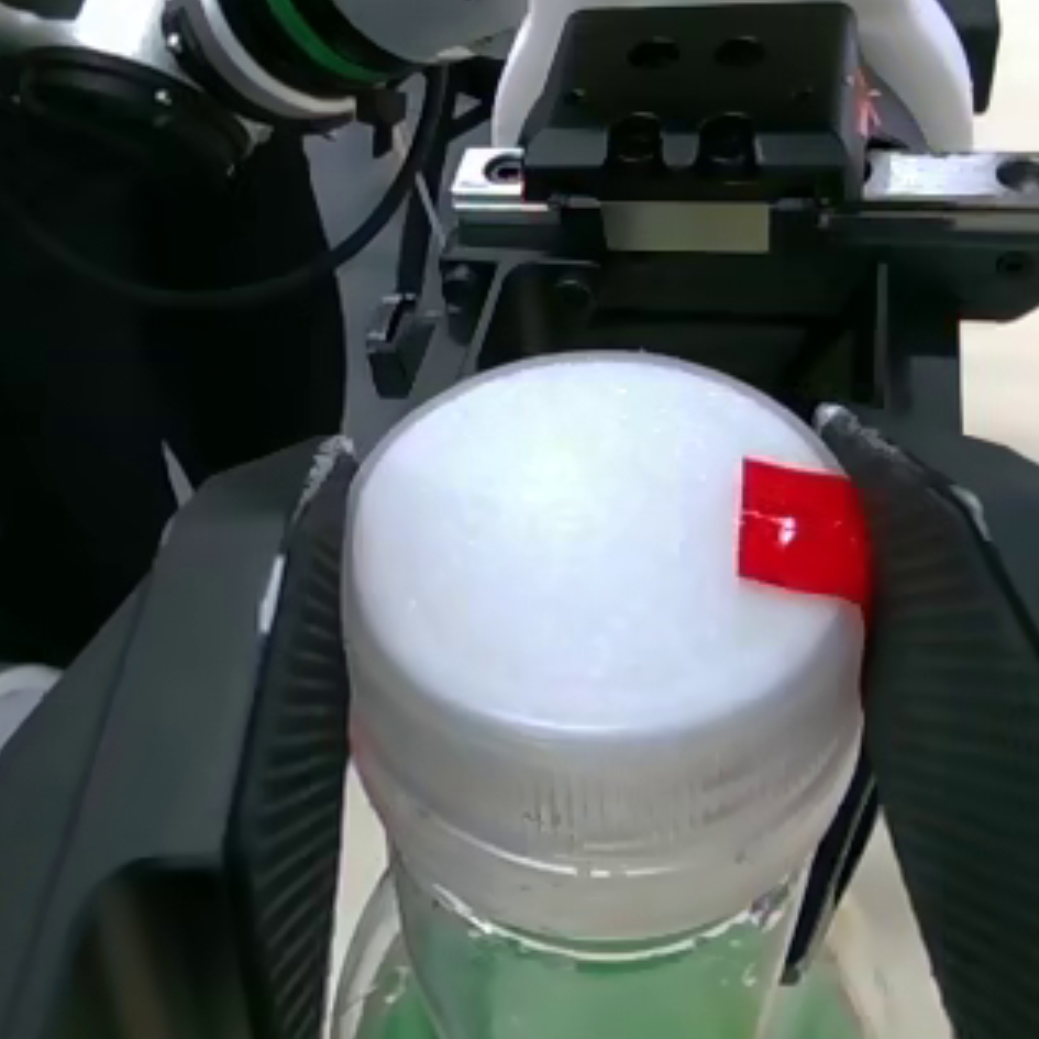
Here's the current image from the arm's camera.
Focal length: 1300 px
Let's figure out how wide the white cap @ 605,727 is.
about 3.3 centimetres
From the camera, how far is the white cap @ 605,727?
about 7.7 centimetres
